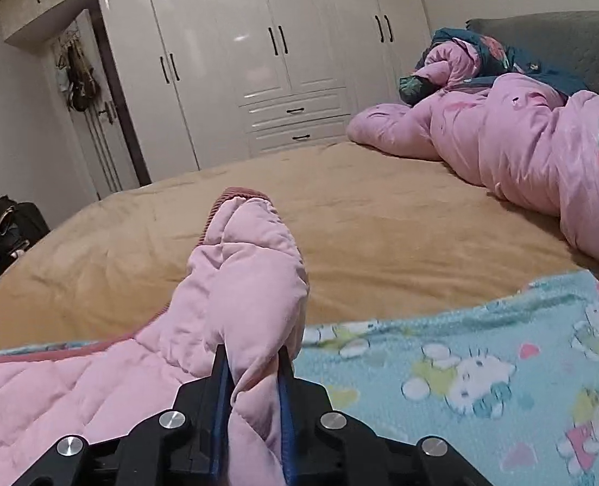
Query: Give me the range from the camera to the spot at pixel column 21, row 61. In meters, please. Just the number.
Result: 1.914
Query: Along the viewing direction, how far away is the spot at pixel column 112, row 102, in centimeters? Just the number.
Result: 224.2
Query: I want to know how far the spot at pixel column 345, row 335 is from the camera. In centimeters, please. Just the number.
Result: 38.0
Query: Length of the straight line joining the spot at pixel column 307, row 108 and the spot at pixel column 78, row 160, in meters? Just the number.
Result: 2.298
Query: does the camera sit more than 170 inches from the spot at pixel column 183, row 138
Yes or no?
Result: no
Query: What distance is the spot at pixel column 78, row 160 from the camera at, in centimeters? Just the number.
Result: 275.2
